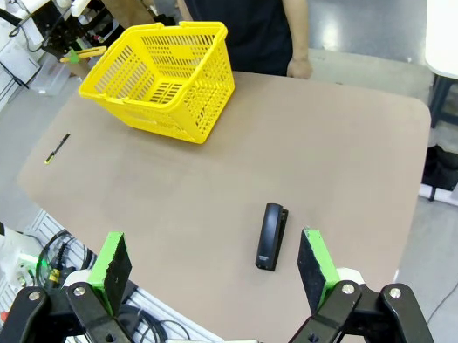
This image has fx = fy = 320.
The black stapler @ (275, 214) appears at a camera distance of 53.7 centimeters.
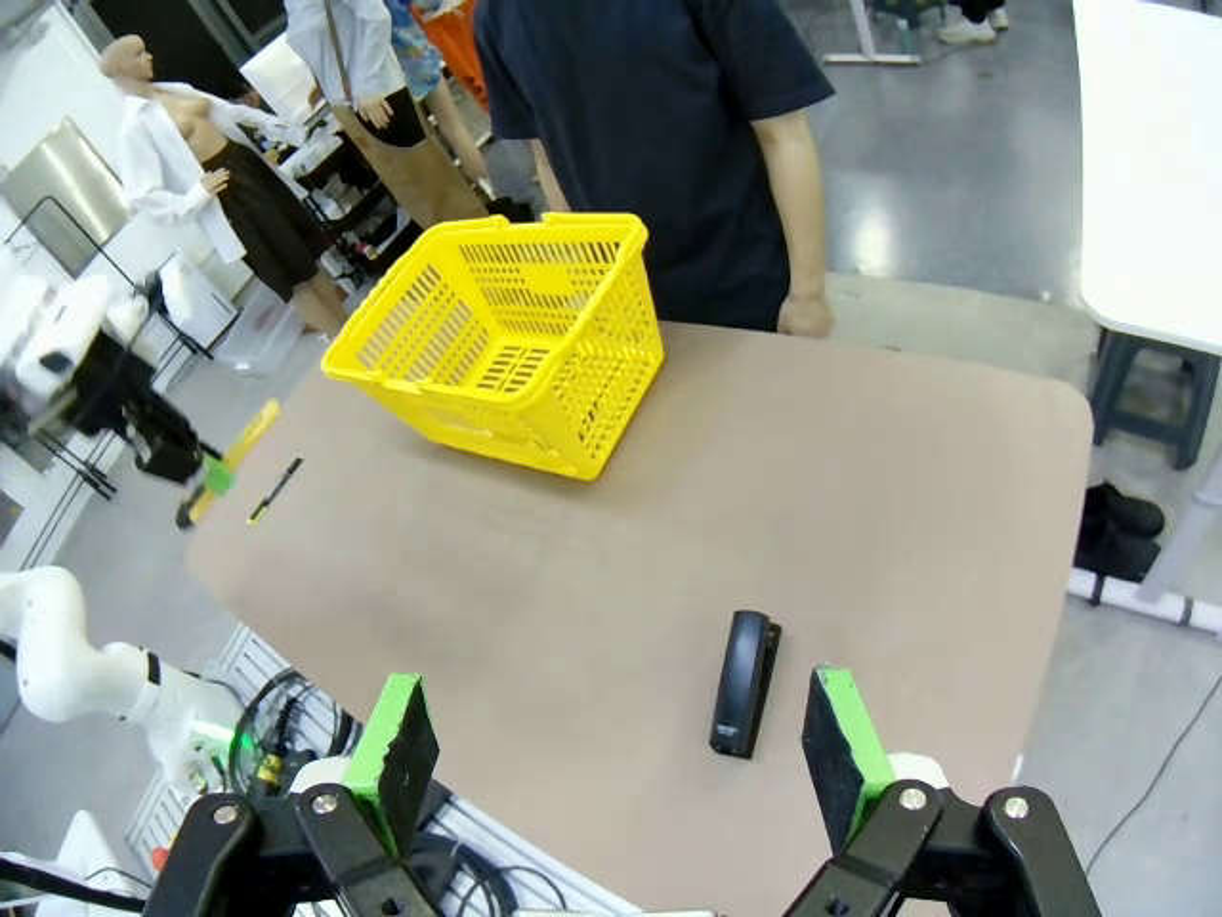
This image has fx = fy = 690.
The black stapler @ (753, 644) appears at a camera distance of 53.3 centimeters.
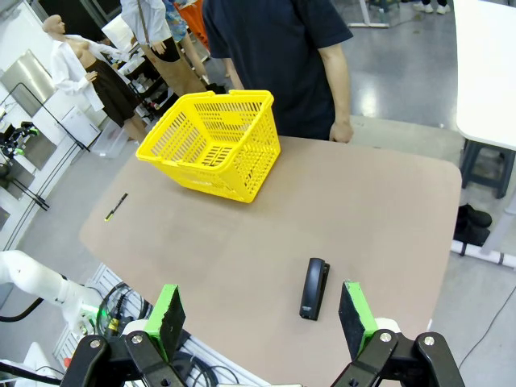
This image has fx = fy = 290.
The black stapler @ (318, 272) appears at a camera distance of 53.3 centimeters.
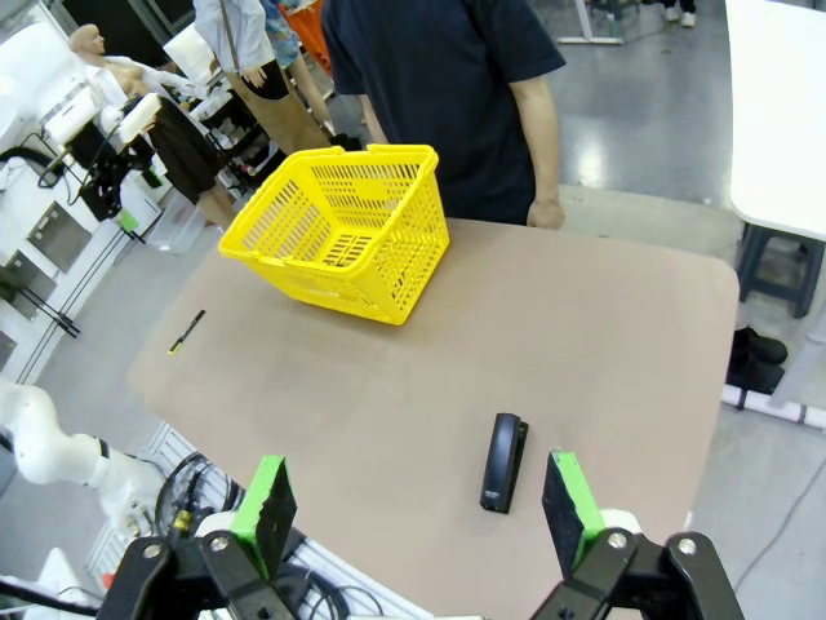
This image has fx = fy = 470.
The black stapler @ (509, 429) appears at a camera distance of 53.7 centimeters.
